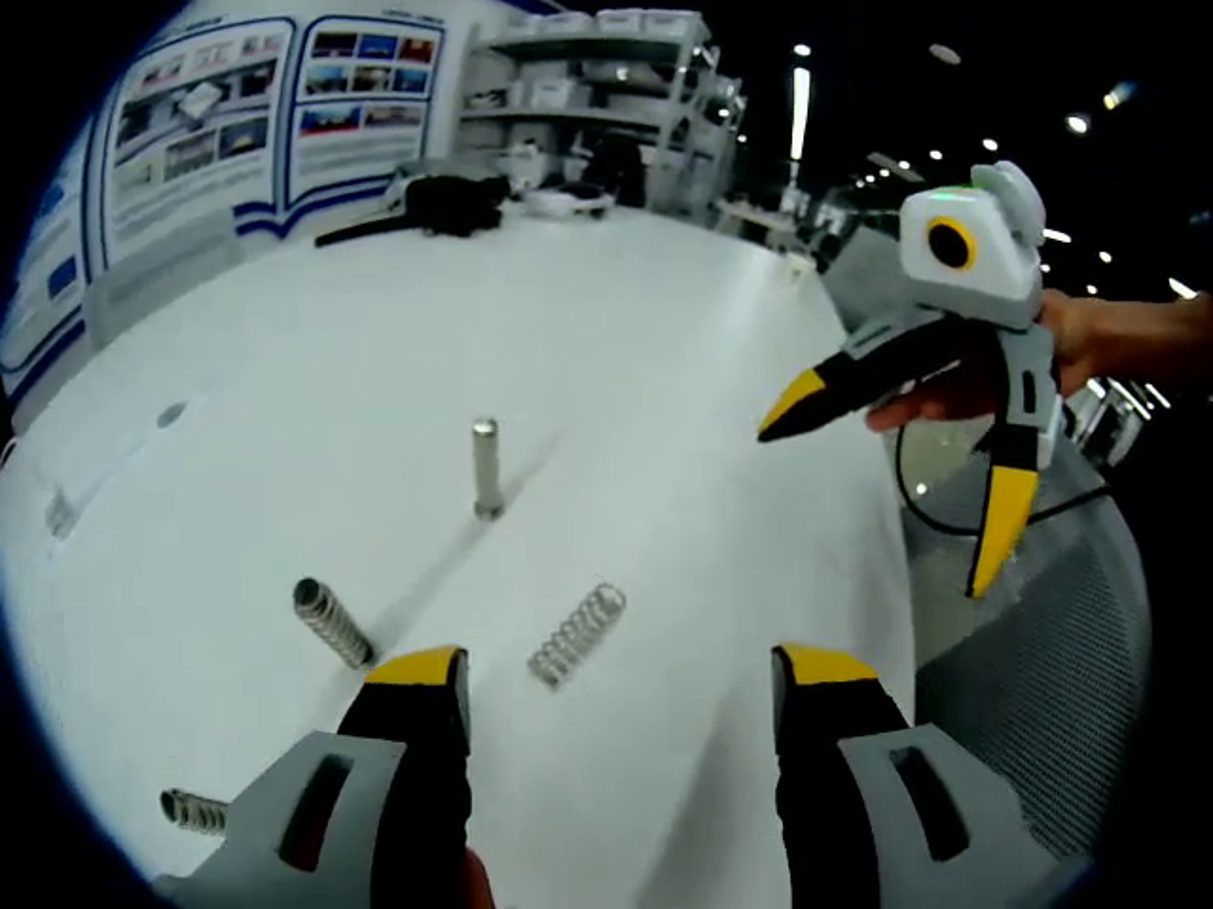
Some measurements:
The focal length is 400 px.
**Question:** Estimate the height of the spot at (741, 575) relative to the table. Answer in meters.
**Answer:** about 0.000 metres

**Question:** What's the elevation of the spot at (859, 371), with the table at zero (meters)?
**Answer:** about 0.108 metres

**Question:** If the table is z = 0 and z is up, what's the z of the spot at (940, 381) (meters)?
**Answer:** about 0.125 metres

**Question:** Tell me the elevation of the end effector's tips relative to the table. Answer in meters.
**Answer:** about 0.048 metres

